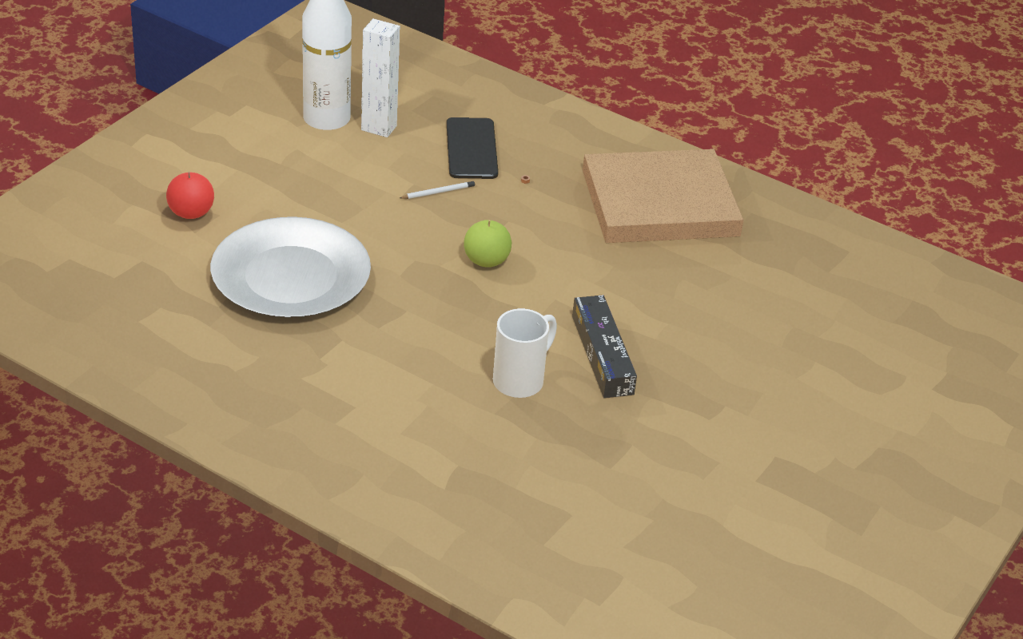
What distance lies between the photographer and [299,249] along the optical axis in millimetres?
2770

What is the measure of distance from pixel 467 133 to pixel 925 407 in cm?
87.3

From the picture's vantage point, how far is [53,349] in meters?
2.58

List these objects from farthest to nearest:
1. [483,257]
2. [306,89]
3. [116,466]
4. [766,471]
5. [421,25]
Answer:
1. [421,25]
2. [116,466]
3. [306,89]
4. [483,257]
5. [766,471]

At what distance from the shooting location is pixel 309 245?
2.78 meters

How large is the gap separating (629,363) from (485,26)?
2289 mm

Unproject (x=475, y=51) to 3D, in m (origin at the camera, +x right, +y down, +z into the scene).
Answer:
(-0.089, -0.658, 4.620)

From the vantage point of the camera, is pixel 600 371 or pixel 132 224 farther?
pixel 132 224

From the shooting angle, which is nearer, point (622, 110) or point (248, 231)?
point (248, 231)

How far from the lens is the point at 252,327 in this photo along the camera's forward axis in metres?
2.64

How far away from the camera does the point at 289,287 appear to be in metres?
2.70

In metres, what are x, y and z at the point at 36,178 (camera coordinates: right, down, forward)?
(-0.724, -0.215, 2.867)

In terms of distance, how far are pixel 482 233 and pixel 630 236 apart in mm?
244

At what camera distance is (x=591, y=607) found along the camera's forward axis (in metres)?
2.28

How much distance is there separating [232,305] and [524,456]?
1.637 feet

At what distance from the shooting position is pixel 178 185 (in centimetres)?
277.6

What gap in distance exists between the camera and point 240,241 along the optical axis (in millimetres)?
2758

